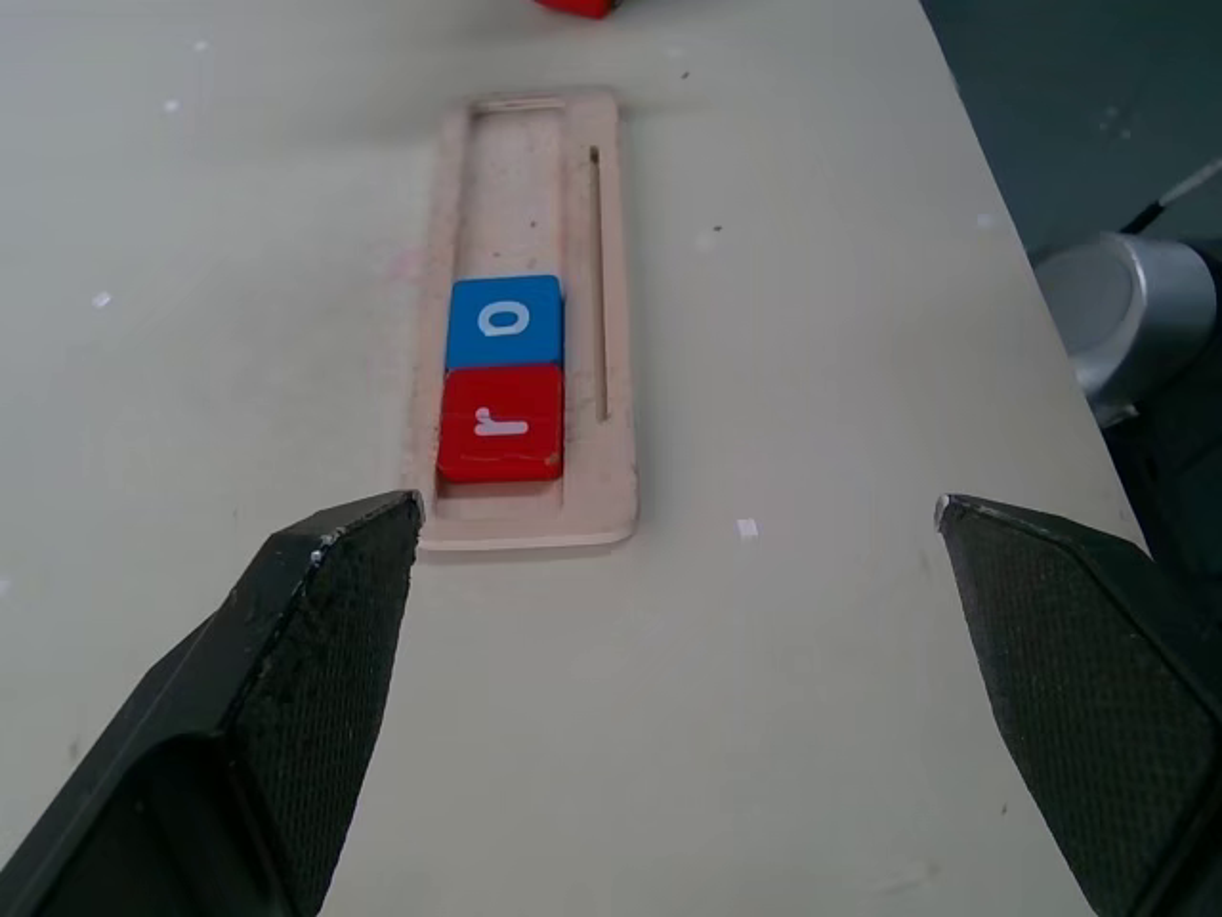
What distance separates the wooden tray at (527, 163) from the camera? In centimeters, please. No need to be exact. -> approximately 24 cm
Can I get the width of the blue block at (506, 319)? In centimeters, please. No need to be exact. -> approximately 3 cm
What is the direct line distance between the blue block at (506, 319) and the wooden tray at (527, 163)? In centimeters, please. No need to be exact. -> approximately 7 cm
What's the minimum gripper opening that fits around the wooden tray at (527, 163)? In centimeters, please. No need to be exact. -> approximately 6 cm
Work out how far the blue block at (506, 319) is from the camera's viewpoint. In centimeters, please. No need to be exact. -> approximately 20 cm
